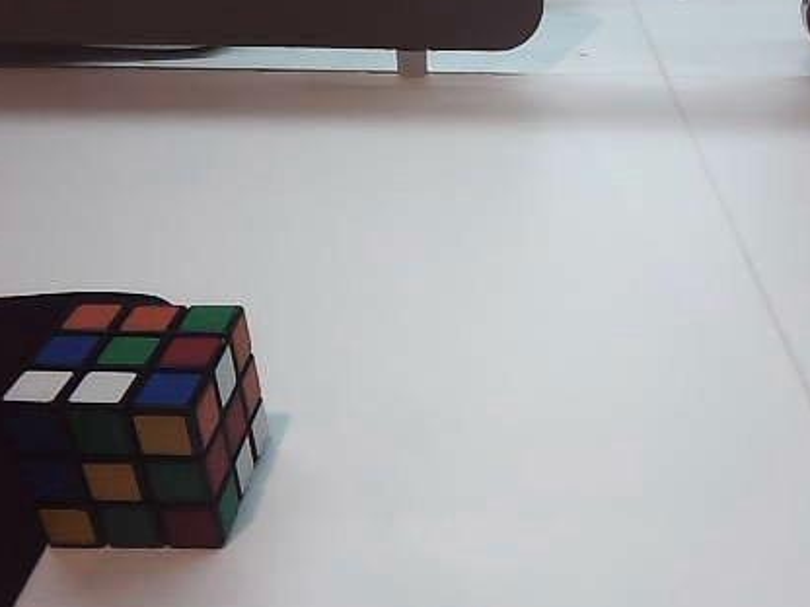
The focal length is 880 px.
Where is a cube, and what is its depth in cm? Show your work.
Pixel: (135, 413)
Edge pixels: (4, 426), (265, 426)
Size in pixels = 265 − 4 = 261 px
Actual size ≈ 8.3 cm
Distance = focal length × actual size / size in pixels = 880 × 8.3 / 261 = 28.0 cm
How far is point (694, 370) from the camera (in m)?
0.37
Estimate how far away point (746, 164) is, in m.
0.56
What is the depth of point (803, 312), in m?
0.41
